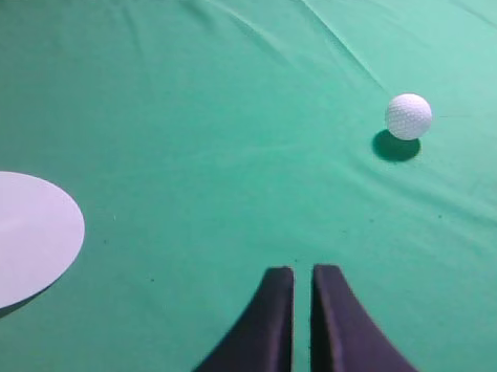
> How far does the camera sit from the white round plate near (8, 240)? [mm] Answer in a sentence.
The z-distance from the camera to the white round plate near (8, 240) is 323 millimetres.
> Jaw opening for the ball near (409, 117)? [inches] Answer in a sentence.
Side to side, the width of the ball near (409, 117) is about 1.5 inches.
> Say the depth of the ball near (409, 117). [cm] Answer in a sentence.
From the viewpoint of this photo, the ball near (409, 117) is 42.8 centimetres away.
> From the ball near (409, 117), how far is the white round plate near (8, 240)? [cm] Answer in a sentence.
The distance from the ball near (409, 117) to the white round plate near (8, 240) is 30.4 centimetres.
